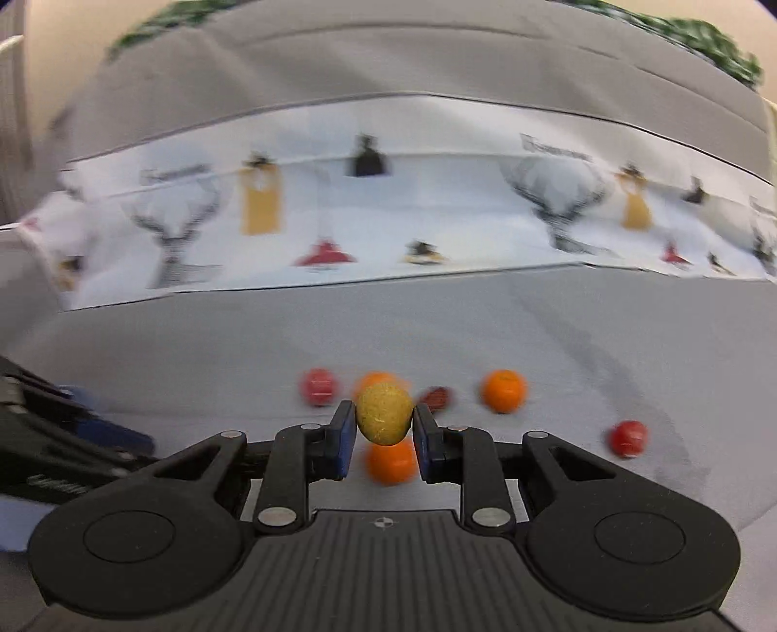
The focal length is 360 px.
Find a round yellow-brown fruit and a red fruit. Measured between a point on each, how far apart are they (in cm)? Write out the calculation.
Round yellow-brown fruit: pixel (384, 407), depth ≈ 13.2 cm
Red fruit: pixel (630, 435), depth ≈ 22.7 cm
Gap across the image ≈ 19.9 cm
Depth gap = 22.7 − 13.2 = 9.5 cm
Total distance = √(gap across the image² + depth gap²) = √(19.9² + 9.5²) = 22.1 cm
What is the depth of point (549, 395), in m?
0.289
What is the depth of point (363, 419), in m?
0.132
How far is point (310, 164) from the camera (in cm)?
49.3
